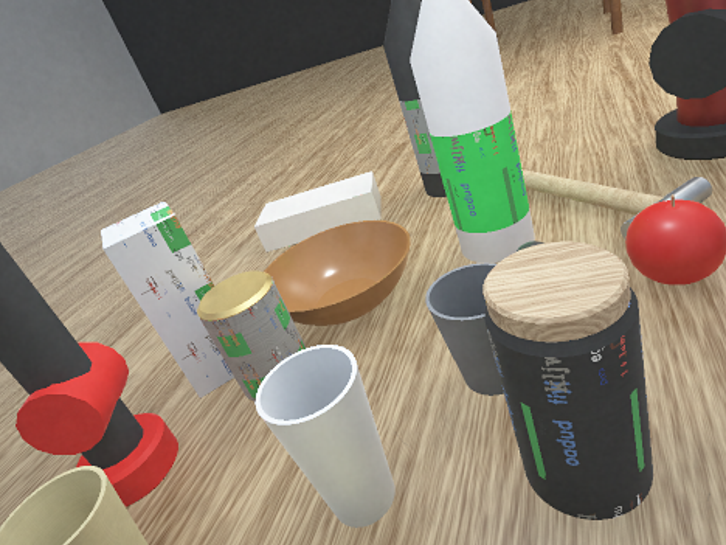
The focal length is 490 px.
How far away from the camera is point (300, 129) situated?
1.566 m

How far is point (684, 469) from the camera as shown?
304mm

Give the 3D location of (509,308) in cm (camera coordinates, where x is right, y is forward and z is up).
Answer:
(7.2, 24.2, -1.7)

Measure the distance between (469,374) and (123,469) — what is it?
0.295 m

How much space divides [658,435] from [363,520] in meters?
0.204

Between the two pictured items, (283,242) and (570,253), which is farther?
(283,242)

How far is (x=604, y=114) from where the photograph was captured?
32.94 inches

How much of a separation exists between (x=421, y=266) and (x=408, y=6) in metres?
0.348

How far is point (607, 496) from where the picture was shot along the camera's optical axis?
28.0cm

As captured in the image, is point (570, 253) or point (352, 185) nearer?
point (570, 253)

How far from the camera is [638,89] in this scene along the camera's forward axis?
2.907 ft

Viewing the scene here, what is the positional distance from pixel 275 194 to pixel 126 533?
80.1 cm

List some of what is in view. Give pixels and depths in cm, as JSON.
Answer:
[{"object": "can", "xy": [250, 326], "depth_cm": 44.1}, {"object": "bowl", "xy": [342, 272], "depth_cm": 64.1}, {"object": "box", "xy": [318, 211], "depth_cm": 76.3}]

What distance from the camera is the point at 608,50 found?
118.2cm

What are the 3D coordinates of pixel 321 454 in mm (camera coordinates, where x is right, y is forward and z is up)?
(-24, 299, -107)

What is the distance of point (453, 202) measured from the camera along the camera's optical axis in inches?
21.61

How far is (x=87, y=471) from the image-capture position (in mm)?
339

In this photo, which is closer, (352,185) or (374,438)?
(374,438)
